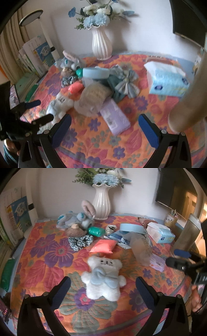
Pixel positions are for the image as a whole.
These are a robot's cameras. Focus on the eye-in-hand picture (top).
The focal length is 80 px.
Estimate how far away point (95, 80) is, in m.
0.184
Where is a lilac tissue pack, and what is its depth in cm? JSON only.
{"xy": [115, 117], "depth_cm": 15.4}
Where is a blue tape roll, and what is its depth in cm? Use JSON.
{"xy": [96, 73], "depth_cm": 17.1}
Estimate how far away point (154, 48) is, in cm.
33.9
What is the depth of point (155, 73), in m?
0.159
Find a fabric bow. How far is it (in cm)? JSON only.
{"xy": [127, 84], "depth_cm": 19.2}
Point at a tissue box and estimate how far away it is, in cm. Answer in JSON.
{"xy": [167, 80], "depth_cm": 14.3}
